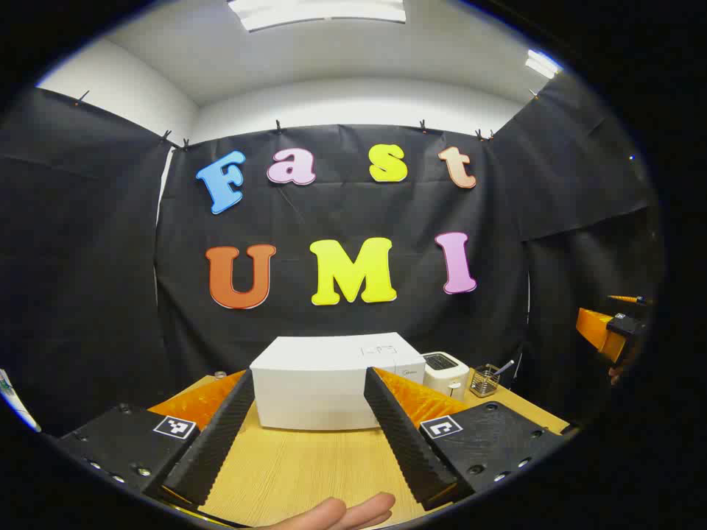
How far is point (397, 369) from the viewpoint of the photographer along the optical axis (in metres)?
0.446

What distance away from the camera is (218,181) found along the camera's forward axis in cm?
89.3

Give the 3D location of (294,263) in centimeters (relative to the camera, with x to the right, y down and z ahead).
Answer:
(-23.0, -0.5, 90.8)

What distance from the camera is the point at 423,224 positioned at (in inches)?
38.73

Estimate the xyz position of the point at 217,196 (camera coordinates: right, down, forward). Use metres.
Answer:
(-0.595, -0.355, 0.886)

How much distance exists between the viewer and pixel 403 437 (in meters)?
0.071

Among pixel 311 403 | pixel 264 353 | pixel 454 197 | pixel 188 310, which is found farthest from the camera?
pixel 454 197

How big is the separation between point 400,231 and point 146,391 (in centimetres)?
132.3

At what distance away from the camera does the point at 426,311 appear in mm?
914

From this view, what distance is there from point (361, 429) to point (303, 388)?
21.9 centimetres

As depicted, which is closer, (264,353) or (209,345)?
(264,353)

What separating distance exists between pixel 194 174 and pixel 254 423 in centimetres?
120.4

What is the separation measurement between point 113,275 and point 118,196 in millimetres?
374

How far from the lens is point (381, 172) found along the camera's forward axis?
1.014 metres

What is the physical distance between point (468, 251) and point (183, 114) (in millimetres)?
1883

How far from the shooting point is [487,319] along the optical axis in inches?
36.36

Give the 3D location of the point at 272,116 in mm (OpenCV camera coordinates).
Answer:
(-414, -966, 1028)

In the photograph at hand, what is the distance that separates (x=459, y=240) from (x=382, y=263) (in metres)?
0.367

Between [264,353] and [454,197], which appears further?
[454,197]

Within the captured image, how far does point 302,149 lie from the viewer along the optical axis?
983 millimetres

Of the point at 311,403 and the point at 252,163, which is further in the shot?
the point at 252,163

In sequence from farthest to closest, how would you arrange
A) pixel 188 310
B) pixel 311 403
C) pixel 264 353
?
pixel 188 310, pixel 264 353, pixel 311 403

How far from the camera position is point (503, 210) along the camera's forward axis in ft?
3.221
